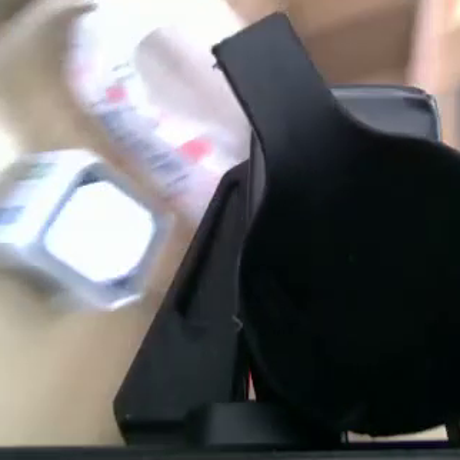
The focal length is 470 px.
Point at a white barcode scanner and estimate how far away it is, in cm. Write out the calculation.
Location: (75, 230)
Edge pixels: (12, 187), (147, 270)
Span in the image = √((147 - 12)² + (270 - 187)²) = 158 px
Physical span ≈ 12.2 cm
Depth = focal length · physical span / span in the image = 470 · 12.2 / 158 = 36.3 cm
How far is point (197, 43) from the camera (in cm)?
50.1
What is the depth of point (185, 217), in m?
0.529
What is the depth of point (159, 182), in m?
0.481
